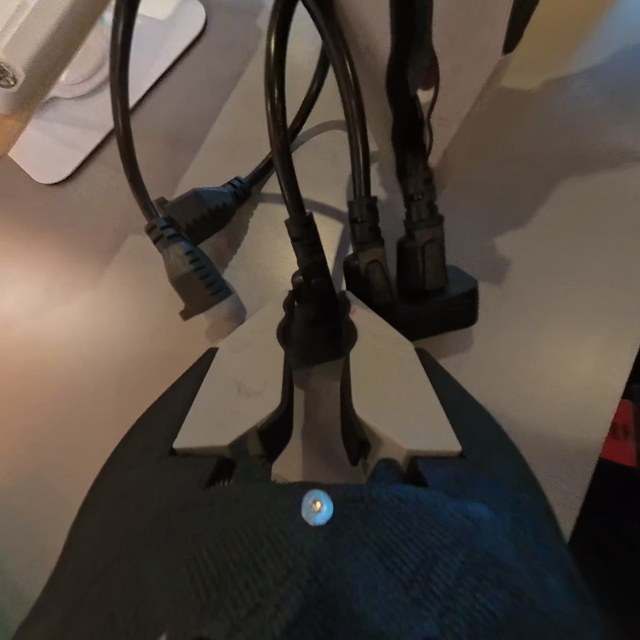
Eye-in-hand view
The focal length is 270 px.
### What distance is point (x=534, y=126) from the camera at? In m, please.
0.188

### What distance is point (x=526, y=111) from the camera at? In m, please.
0.191

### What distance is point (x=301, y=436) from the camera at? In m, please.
0.176

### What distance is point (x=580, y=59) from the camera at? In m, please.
0.191

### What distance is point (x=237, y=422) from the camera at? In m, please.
0.069

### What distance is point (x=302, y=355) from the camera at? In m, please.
0.149

